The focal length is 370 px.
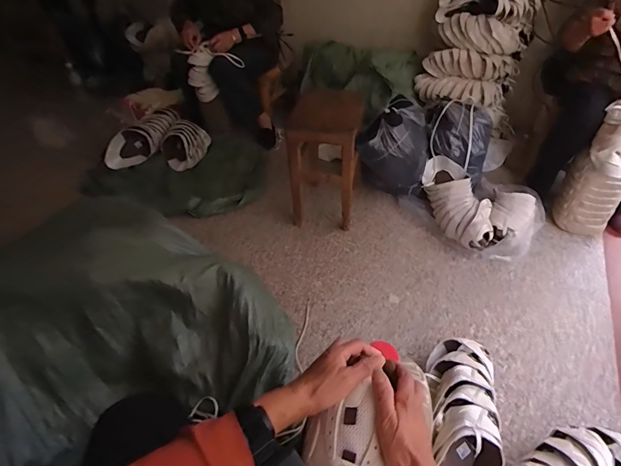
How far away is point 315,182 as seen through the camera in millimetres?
1492

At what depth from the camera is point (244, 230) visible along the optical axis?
4.405 feet

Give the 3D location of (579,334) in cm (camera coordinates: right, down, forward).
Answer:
(78.3, 29.5, 100.0)

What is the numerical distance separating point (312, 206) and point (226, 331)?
25.87 inches

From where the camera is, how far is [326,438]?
0.428 m

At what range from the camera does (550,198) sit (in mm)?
1376

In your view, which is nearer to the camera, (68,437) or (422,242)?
(68,437)

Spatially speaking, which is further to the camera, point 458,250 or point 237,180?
point 237,180

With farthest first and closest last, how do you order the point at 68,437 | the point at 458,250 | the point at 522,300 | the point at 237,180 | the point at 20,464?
the point at 237,180
the point at 458,250
the point at 522,300
the point at 68,437
the point at 20,464

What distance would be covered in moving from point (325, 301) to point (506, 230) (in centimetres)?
67.9

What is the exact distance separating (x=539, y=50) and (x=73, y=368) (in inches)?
92.41

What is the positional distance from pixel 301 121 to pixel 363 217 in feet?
1.562

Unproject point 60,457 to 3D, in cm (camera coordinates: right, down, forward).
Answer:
(-52.5, 47.6, 82.9)

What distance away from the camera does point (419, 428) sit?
0.412 meters

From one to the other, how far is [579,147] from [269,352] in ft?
4.297

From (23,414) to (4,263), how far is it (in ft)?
1.032

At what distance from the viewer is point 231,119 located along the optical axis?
5.383 ft

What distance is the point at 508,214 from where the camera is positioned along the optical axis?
1.252m

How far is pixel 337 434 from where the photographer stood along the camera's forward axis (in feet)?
1.395

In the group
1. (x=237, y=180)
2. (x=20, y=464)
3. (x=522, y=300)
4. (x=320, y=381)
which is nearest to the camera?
(x=320, y=381)

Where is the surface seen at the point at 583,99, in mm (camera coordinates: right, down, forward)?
(992, -484, 1244)

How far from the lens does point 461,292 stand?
1.154 m
